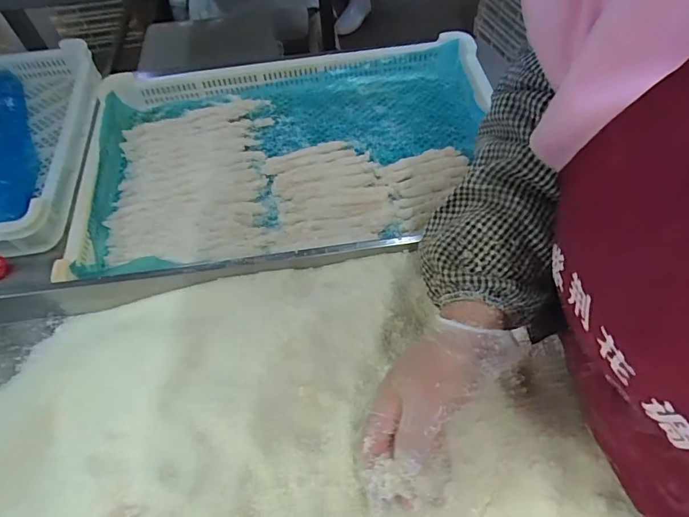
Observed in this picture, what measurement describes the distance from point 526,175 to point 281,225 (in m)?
0.334

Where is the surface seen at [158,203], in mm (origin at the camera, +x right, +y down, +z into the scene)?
(-255, -76, 605)

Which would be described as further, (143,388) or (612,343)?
(143,388)

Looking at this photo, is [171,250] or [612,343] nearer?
[612,343]

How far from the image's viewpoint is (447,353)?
306 millimetres

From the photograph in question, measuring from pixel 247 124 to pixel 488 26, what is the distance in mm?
1578

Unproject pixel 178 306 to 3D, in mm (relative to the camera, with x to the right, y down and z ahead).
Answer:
(-184, 54, 490)

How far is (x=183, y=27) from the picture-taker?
1719 mm

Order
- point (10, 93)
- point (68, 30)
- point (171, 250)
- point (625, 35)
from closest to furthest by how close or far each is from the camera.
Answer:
point (625, 35)
point (171, 250)
point (10, 93)
point (68, 30)

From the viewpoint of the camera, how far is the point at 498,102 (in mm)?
358

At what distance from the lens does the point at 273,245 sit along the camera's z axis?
566 millimetres

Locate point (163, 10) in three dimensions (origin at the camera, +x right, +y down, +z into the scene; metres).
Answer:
(-0.805, -1.101, 1.961)

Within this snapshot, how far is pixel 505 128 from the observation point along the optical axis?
0.356 metres

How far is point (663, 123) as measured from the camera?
0.201 m

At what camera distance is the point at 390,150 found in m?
0.655

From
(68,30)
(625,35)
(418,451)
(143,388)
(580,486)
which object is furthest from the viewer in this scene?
(68,30)

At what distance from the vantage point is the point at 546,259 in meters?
0.329

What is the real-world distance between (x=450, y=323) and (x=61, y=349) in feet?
1.474

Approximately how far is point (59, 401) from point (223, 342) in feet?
0.631

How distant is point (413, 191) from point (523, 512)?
384 millimetres

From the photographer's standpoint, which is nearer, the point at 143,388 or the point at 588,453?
the point at 588,453

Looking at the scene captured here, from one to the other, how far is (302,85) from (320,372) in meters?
0.508

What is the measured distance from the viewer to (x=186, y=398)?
0.422 m
